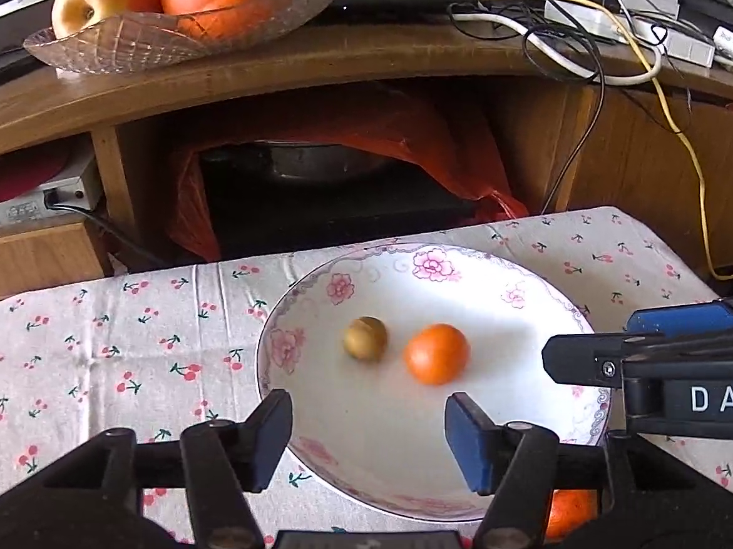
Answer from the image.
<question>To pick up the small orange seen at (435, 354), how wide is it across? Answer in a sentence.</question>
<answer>For the small orange seen at (435, 354), the width is 3 cm.</answer>
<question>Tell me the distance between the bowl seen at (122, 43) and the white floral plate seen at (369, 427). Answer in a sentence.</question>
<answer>A string stretched from the bowl seen at (122, 43) to the white floral plate seen at (369, 427) would measure 25 cm.</answer>
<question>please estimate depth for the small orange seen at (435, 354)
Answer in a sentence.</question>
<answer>The camera sees the small orange seen at (435, 354) at a depth of 24 cm.</answer>
